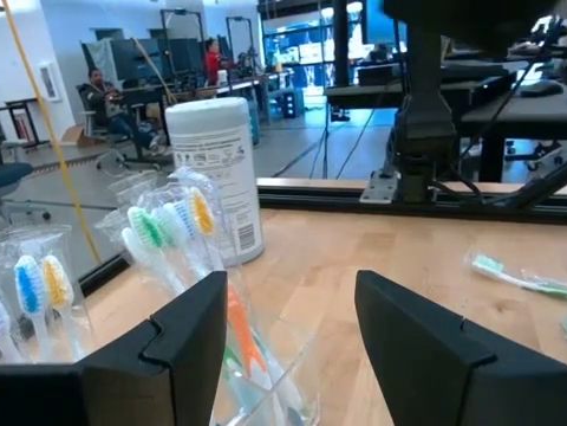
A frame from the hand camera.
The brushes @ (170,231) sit 0.23 m from the camera.
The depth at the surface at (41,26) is 4.87 m.
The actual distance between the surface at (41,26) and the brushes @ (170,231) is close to 6.15 m.
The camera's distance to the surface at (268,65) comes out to 5.16 m.
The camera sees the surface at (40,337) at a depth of 0.18 m.
